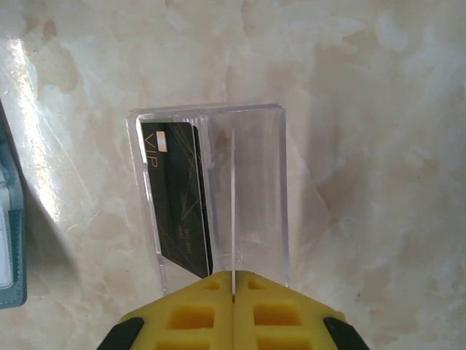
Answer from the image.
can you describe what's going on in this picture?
a yellow gripper reaches in from the bottom over a clear plastic box on a beige marbled surface. dark cards marked vip sit in the left side of the box, and a thin pale edge sticks up from between the gripper's fingers. part of a teal object shows at the left edge.

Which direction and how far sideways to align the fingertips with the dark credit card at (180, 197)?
left by 1.1 in

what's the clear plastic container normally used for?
holding small items like cards

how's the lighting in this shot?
it's fairly dim and soft, with a bright glare on the shiny surface at the upper left.

